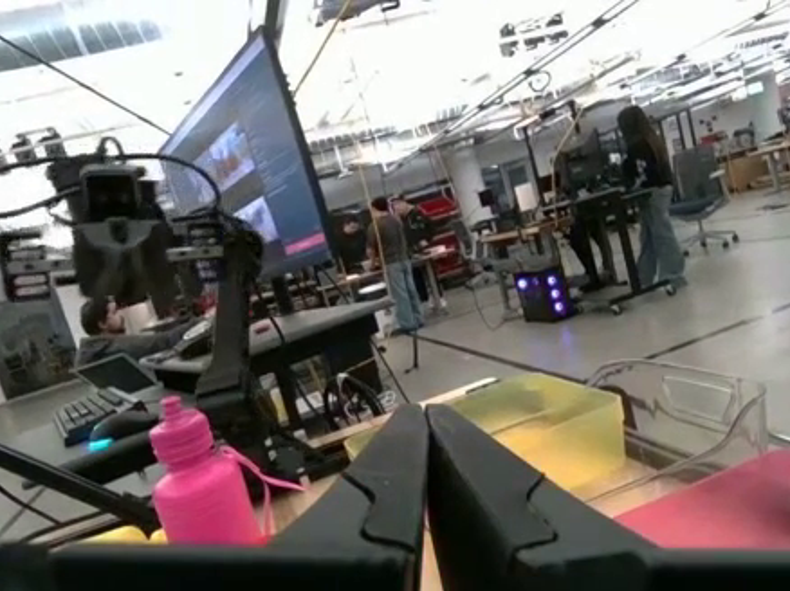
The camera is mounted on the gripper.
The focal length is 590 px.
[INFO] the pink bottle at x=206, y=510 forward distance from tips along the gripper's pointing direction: 10.3 inches.
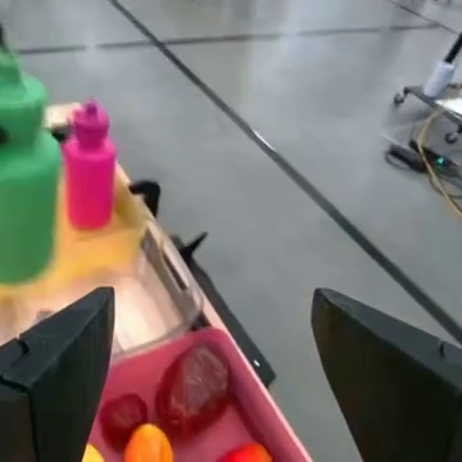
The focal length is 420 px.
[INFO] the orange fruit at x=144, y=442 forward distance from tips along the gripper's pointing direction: 8.2 inches.
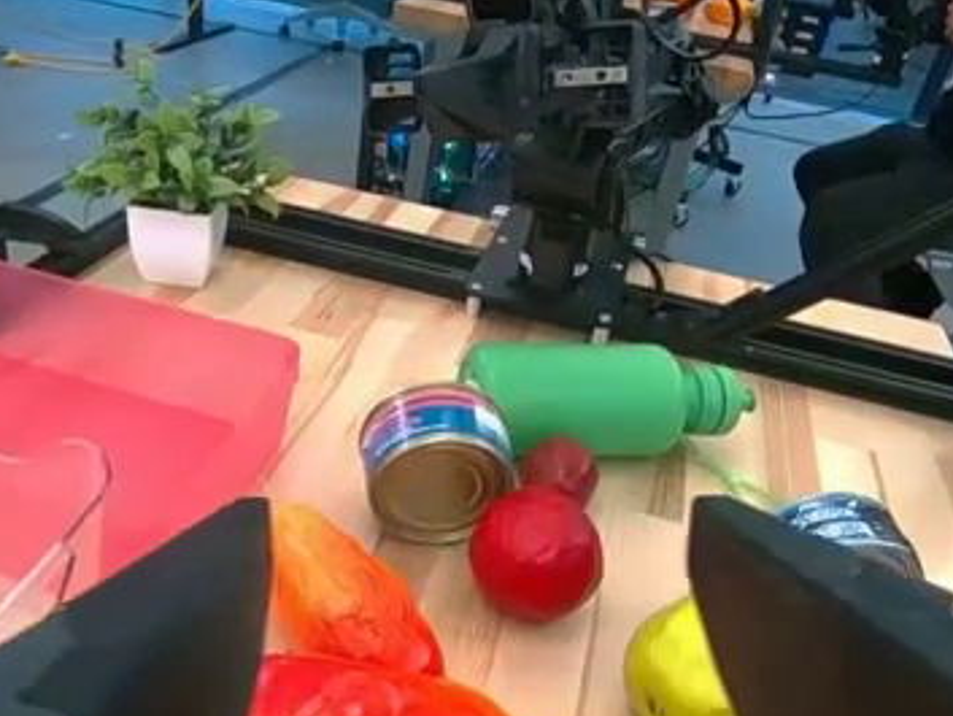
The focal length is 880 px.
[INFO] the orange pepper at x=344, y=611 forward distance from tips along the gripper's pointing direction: 8.9 inches.
